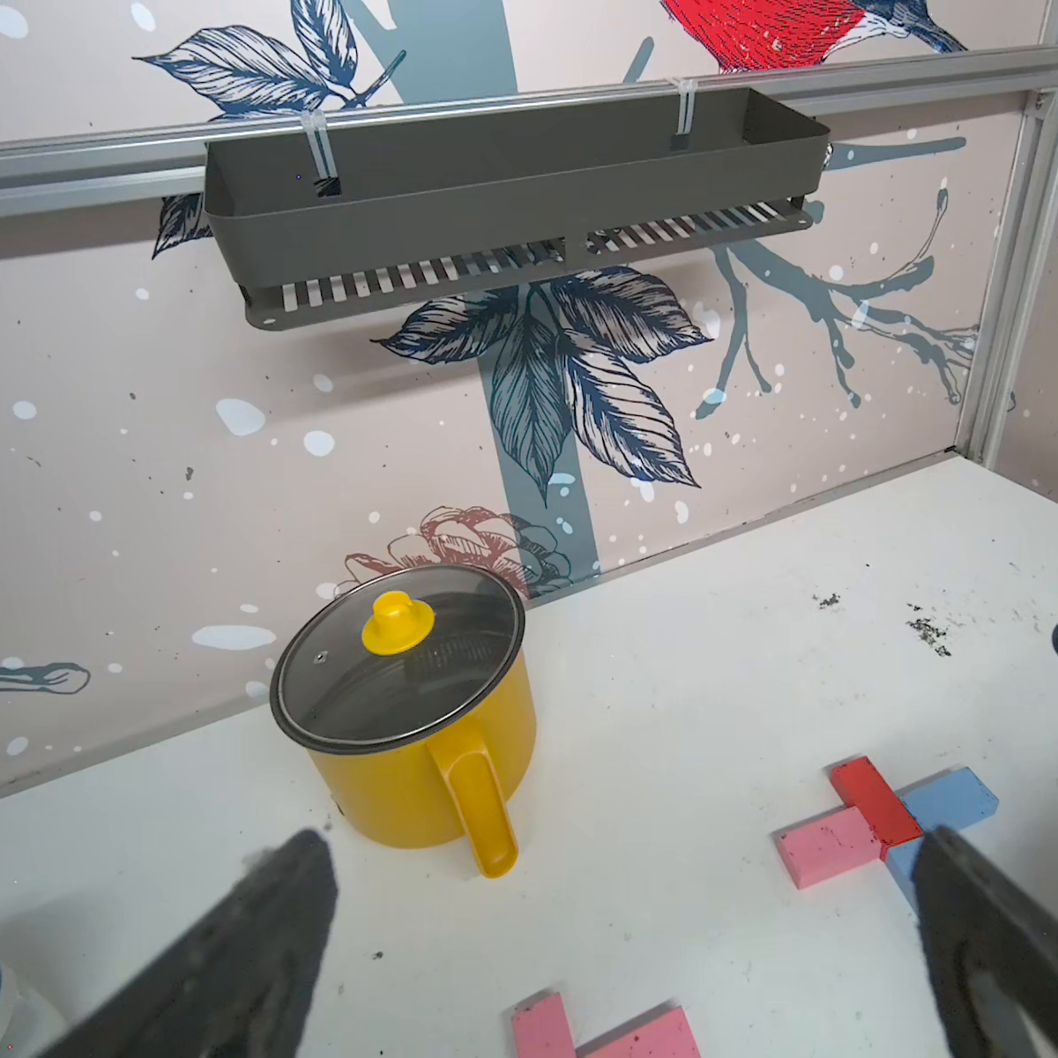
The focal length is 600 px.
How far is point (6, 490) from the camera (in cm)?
44.8
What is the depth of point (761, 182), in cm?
41.3
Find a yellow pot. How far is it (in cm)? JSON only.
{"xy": [402, 696], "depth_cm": 37.5}
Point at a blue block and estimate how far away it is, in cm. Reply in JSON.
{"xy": [954, 802], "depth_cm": 40.5}
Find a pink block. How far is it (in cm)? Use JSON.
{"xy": [830, 846], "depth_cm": 38.7}
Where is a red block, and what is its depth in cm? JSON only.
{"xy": [860, 784], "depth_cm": 42.2}
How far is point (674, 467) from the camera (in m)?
0.688
